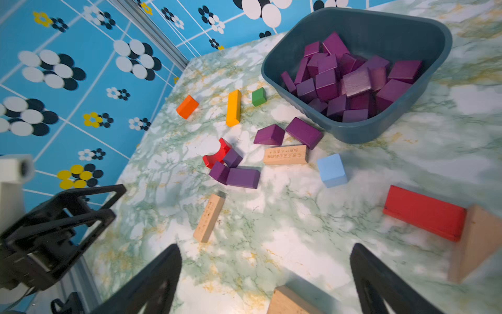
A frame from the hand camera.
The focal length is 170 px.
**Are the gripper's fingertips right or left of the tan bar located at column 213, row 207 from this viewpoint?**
right

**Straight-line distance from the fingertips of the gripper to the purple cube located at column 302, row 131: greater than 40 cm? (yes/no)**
no

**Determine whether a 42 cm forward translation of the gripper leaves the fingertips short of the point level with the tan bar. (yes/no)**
no

